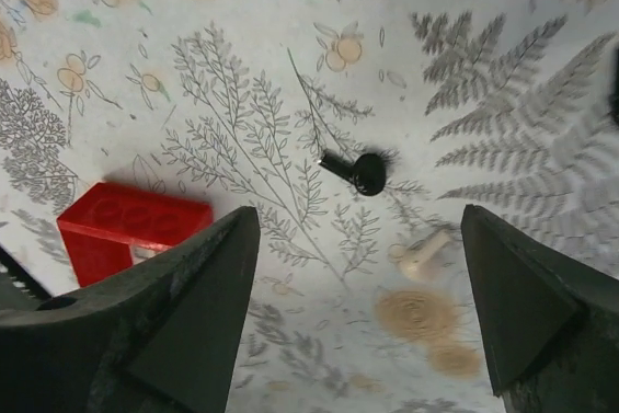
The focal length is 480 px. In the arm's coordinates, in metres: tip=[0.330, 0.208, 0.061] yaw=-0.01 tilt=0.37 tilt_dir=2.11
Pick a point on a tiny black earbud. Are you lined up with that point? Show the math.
Tiny black earbud: pixel (366, 173)
Where the gripper would land: (390, 123)
Error right in the picture ≈ -0.009 m
Error up in the picture ≈ -0.020 m
Picture right, in the arm's axes = (cos(yaw), sin(yaw)) = (cos(-0.01), sin(-0.01)) = (1.000, -0.010)
Picture up, in the arm's axes = (-sin(yaw), cos(yaw)) = (0.010, 1.000)
Move = error right × picture right + error up × picture up = -0.009 × (1.000, -0.010) + (-0.020) × (0.010, 1.000) = (-0.009, -0.020) m
New position = tip + move = (0.330, 0.208) + (-0.009, -0.020) = (0.321, 0.188) m
Distance to move = √((-0.009)² + (-0.020)²) = 0.022 m
Lined up (within 0.02 m)? 0.022 ≥ 0.02, so no
